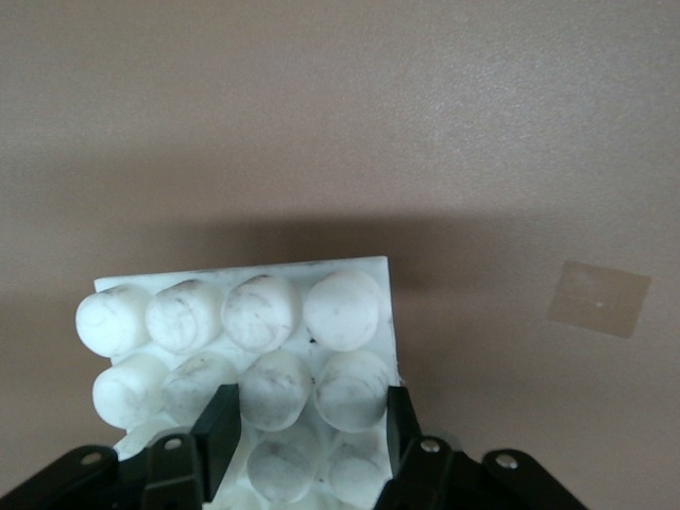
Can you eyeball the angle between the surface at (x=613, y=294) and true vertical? About 89°
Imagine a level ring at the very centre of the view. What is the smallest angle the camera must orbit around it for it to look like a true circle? About 15°
